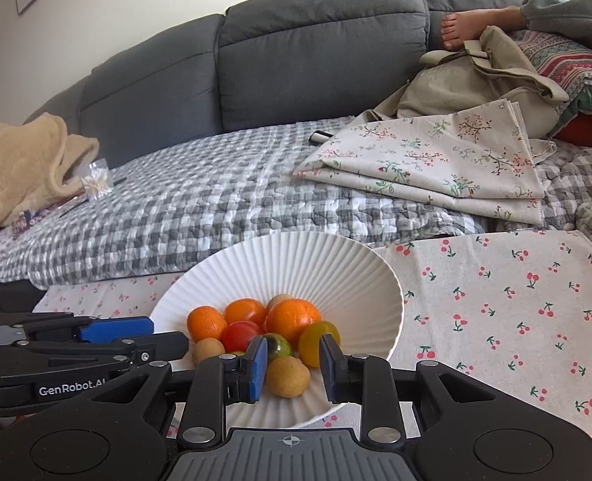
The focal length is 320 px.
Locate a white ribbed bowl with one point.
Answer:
(334, 266)

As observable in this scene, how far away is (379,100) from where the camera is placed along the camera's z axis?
687mm

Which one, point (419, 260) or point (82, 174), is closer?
point (419, 260)

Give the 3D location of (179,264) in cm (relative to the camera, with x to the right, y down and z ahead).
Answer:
(-14.7, 2.8, 38.0)

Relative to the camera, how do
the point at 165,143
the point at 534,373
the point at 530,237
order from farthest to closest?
the point at 165,143
the point at 530,237
the point at 534,373

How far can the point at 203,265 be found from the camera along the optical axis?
1.047ft

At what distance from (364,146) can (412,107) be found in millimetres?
209

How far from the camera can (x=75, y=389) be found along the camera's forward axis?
0.349 ft

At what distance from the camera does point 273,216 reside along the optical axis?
0.372 m

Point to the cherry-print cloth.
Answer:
[525,304]

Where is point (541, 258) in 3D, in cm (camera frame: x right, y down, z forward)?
(24.0, 1.2, 24.2)

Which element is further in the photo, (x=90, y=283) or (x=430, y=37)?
(x=430, y=37)

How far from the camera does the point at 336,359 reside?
4.08 inches

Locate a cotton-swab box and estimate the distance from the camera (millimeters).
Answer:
(99, 181), 600 millimeters

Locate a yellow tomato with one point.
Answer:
(314, 339)

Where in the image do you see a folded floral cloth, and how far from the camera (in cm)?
[441,156], 39.8 cm

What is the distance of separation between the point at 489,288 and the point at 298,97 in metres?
0.656

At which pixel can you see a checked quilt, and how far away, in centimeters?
(207, 202), 41.5 centimeters

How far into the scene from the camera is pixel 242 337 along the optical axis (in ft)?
0.756

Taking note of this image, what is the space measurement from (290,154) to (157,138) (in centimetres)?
56.4

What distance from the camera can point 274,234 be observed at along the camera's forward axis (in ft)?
1.099

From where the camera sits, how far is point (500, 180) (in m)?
0.315

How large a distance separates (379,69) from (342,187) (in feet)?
1.561
